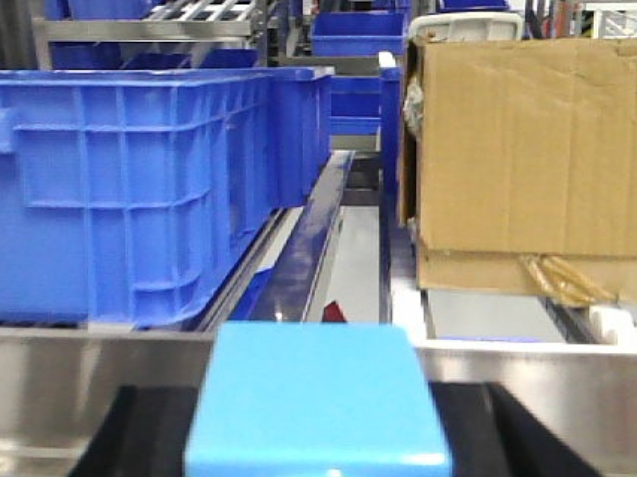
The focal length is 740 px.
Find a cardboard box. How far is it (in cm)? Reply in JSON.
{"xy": [621, 158], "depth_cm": 52.9}
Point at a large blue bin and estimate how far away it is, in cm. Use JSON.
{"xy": [49, 196], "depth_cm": 47.7}
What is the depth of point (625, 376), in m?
0.394
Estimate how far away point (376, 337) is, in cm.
11.0
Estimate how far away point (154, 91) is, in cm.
45.6
